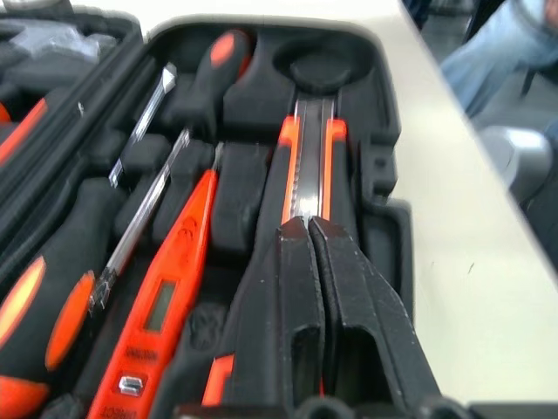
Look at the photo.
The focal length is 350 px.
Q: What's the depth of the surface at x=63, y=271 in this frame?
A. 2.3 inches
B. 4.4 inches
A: B.
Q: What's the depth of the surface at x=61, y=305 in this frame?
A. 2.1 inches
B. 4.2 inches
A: B.
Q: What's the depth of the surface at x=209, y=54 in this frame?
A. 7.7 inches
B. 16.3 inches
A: A.
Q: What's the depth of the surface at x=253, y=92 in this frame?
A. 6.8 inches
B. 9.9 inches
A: A.
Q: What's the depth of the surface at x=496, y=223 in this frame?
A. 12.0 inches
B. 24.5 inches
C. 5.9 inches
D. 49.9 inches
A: C.
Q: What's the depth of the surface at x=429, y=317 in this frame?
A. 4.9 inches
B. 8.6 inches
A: A.
